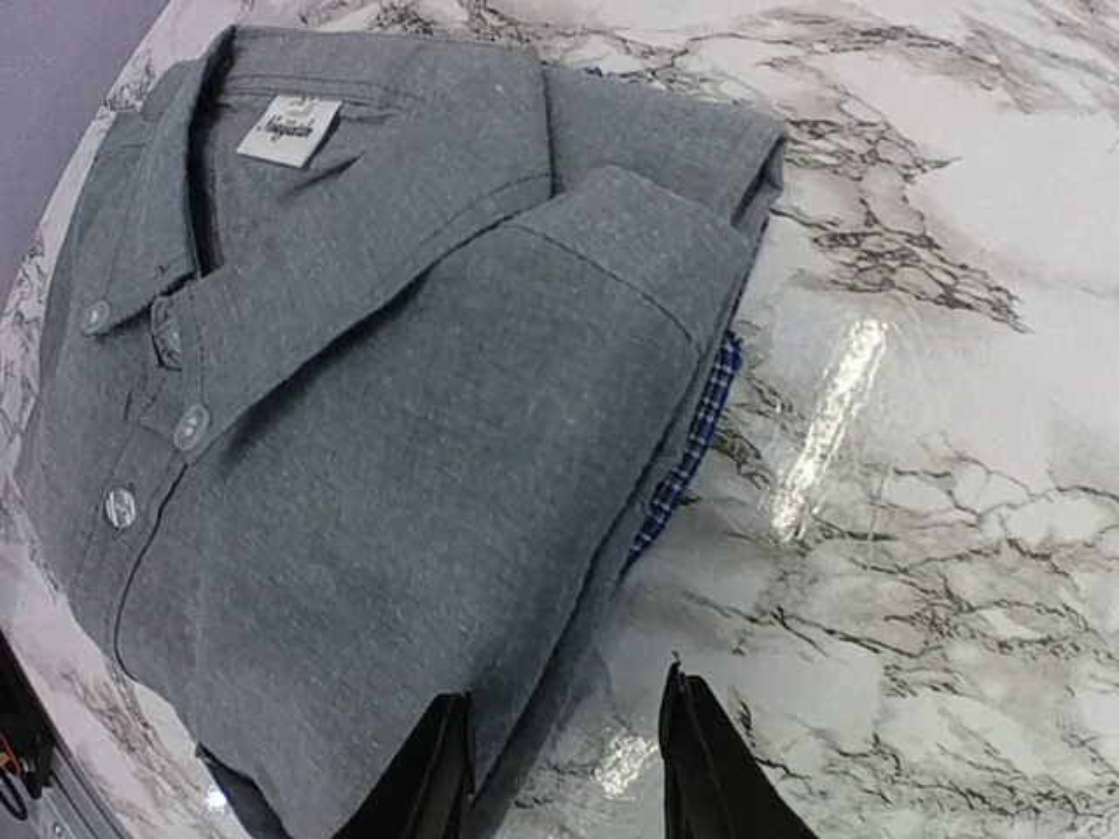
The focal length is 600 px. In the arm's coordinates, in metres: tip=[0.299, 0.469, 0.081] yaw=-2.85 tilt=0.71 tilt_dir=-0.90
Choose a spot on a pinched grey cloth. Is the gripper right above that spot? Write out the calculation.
Pinched grey cloth: pixel (371, 394)
Spot straight below the gripper: (625, 647)
Gap right in the image ≈ -0.038 m
Gap up in the image ≈ 0.061 m
Image right, in the arm's axes = (cos(yaw), sin(yaw)) = (cos(-2.85), sin(-2.85)) = (-0.958, -0.287)
Image up, in the arm's axes = (-sin(yaw), cos(yaw)) = (0.287, -0.958)
Move = gap right · image right + gap up · image up = -0.038 · (-0.958, -0.287) + 0.061 · (0.287, -0.958) = (0.054, -0.048) m
Target = tip + move = (0.299, 0.469) + (0.054, -0.048) = (0.353, 0.421) m
Length of the move = √(0.054² + (-0.048)²) = 0.072 m
Lined up (within 0.02 m)? 0.072 ≥ 0.02, so no
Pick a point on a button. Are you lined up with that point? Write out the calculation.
Button: pixel (196, 420)
Spot straight below the gripper: (625, 647)
Gap right in the image ≈ -0.084 m
Gap up in the image ≈ 0.058 m
Image right, in the arm's axes = (cos(yaw), sin(yaw)) = (cos(-2.85), sin(-2.85)) = (-0.958, -0.287)
Image up, in the arm's axes = (-sin(yaw), cos(yaw)) = (0.287, -0.958)
Move = gap right · image right + gap up · image up = -0.084 · (-0.958, -0.287) + 0.058 · (0.287, -0.958) = (0.097, -0.031) m
Target = tip + move = (0.299, 0.469) + (0.097, -0.031) = (0.396, 0.438) m
Length of the move = √(0.097² + (-0.031)²) = 0.102 m
Lined up (within 0.02 m)? 0.102 ≥ 0.02, so no
